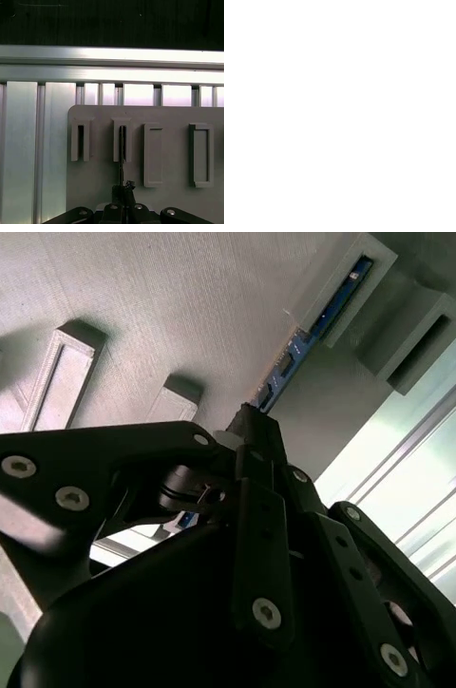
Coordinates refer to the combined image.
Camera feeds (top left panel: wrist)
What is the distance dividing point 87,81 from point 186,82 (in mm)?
101

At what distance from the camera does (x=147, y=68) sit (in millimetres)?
192

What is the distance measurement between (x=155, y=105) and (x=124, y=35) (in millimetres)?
916

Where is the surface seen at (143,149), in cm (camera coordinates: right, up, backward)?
(3.0, -3.5, -17.2)

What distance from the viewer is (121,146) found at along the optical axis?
0.517 feet

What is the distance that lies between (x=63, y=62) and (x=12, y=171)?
0.122m

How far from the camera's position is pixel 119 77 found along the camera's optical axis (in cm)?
19.0

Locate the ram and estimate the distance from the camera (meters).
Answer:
(121,149), 0.158 meters

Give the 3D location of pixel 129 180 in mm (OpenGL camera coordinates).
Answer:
(17, -65, -175)

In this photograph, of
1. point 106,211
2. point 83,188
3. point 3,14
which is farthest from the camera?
point 3,14

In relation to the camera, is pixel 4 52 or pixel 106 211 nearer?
pixel 106 211

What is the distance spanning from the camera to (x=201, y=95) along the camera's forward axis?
0.192 metres

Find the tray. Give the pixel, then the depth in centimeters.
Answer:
(170, 116), 18.3 centimeters

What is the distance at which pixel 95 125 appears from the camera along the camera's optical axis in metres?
0.180

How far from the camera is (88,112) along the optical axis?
0.593 feet

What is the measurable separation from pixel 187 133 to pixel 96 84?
0.338ft

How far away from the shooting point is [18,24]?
0.984 m

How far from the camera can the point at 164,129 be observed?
18.2cm

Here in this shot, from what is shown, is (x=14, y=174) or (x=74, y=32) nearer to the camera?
(x=14, y=174)
